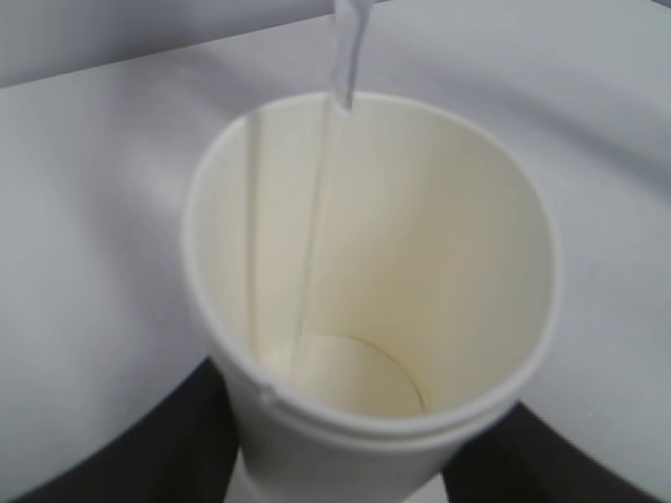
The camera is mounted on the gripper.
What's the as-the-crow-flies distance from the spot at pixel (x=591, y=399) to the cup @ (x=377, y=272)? around 13.3 cm
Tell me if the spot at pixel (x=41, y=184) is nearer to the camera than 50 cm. yes
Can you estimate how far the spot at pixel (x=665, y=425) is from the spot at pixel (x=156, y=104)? around 31.0 cm
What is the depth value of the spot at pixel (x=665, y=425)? around 20.3 cm
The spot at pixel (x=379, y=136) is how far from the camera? around 10.3 cm
